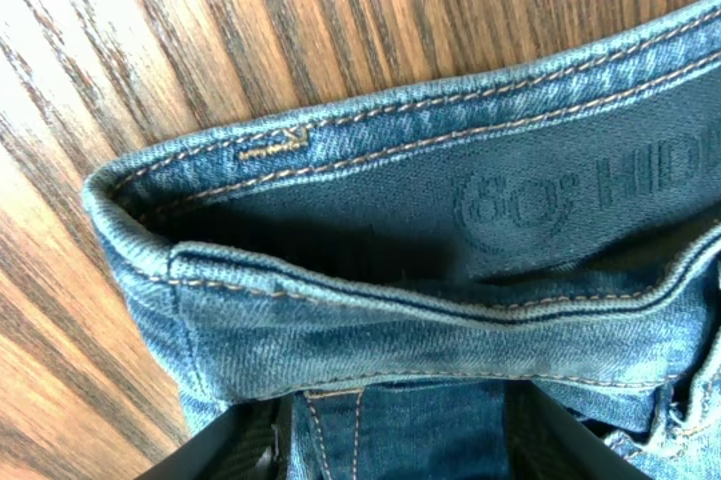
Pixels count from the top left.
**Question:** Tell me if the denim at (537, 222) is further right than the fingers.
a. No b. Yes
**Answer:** b. Yes

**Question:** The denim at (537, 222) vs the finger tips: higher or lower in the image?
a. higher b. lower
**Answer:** a. higher

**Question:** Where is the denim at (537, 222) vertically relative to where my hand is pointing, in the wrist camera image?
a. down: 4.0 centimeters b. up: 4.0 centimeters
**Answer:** b. up: 4.0 centimeters

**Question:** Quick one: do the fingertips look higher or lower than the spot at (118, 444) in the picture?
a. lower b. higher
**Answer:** b. higher

